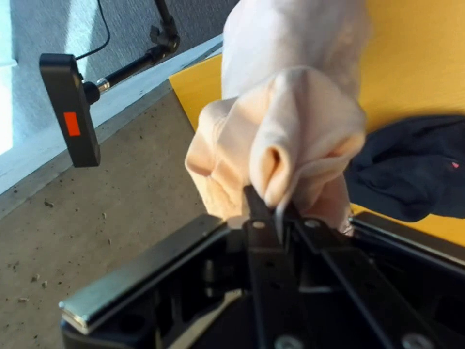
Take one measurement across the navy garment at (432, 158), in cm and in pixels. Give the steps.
Actual size ≈ 16.5 cm
Endpoints: (426, 116), (442, 215)
Size in the image = √((442 − 426)² + (215 − 116)²) = 100 px
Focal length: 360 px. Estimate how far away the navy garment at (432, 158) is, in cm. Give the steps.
Depth = focal length × actual size / size in the image = 360 × 16.5 / 100 = 59.4 cm
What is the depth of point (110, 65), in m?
1.86
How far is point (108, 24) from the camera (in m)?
1.72
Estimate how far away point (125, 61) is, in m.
1.79
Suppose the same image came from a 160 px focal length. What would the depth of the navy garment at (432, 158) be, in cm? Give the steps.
Depth = focal length × actual size / size in the image = 160 × 16.5 / 100 = 26.4 cm
